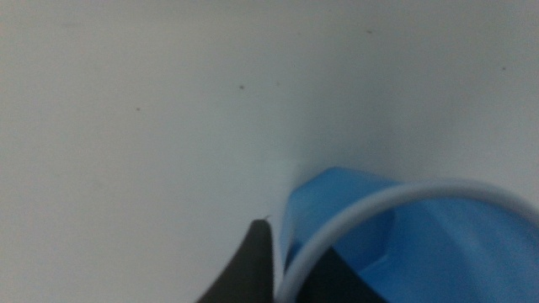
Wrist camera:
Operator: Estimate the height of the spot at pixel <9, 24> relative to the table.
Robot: approx. 0.0 centimeters
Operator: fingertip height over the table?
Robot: approx. 4.4 centimeters
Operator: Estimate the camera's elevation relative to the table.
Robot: approx. 15.7 centimeters
